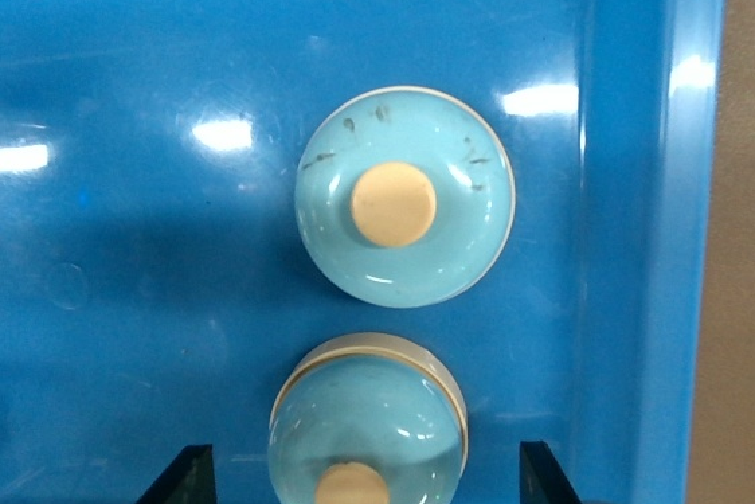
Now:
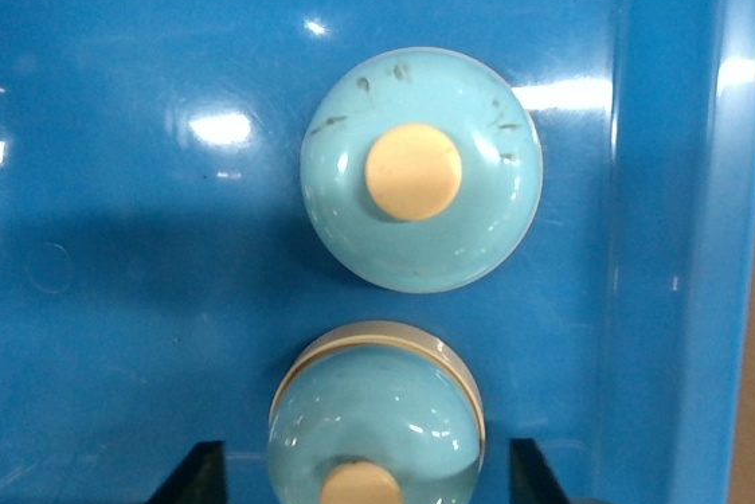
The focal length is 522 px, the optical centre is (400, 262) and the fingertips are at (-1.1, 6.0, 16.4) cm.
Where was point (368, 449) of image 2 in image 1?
[358, 451]
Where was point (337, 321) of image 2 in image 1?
[333, 332]
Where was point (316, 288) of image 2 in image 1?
[313, 301]
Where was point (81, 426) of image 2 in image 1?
[92, 432]
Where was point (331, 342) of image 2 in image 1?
[326, 352]
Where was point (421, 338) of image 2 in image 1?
[407, 348]
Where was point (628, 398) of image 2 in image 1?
[598, 397]
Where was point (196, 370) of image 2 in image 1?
[203, 377]
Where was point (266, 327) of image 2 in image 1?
[268, 337]
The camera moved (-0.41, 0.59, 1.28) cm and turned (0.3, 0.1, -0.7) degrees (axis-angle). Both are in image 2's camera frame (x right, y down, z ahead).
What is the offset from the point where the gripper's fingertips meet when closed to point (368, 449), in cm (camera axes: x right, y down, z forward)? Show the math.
Same point in image 1: (358, 451)
Lens distortion: small
Corrected for the turn = (358, 451) rotated by (-0.3, -0.1, 0.7) degrees = (355, 454)
Parallax in x = 355 - 368 = -13 px
Pixels from centre = 355 - 400 = -45 px
Depth = (focal length × move right - pixels from centre × move ahead) / parallax = (522 × (-0.41) - (-45) × 1.28) / (-13) = (-214.02 - (-57.6)) / (-13) = -156.42 / (-13) = 12.0 cm
Right of the camera = (x - centre x) × depth / focal length = (368 - 400) × 12.0 / 522 = -0.7 cm
Down from the camera = (y - centre y) × depth / focal length = (449 - 262) × 12.0 / 522 = 4.3 cm
From the fingertips = (right, down, depth) - fingertips = (-0.7, 4.3, 12.0) - (-1.1, 6.0, 16.4) = (0.4, -1.7, -4.4) cm
Would closing now pinch that exact spot? no
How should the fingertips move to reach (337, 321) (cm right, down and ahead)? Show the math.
Same point in image 1: (333, 332)
Lens distortion: small
Corrected for the turn = (333, 332) rotated by (-0.3, -0.1, 0.7) degrees = (331, 334)
Parallax in y = 334 - 321 = 13 px
Pixels from centre = 334 - 262 = 72 px
Depth = (focal length × move down - pixels from centre × move ahead) / parallax = (522 × 0.59 - 72 × 1.28) / 13 = (307.98 - 92.16) / 13 = 215.82 / 13 = 16.6 cm
Right of the camera = (x - centre x) × depth / focal length = (337 - 400) × 16.6 / 522 = -2.0 cm
Down from the camera = (y - centre y) × depth / focal length = (321 - 262) × 16.6 / 522 = 1.9 cm
From the fingertips = (right, down, depth) - fingertips = (-2.0, 1.9, 16.6) - (-1.1, 6.0, 16.4) = (-0.9, -4.1, 0.2) cm
Would closing now pinch that exact spot? no
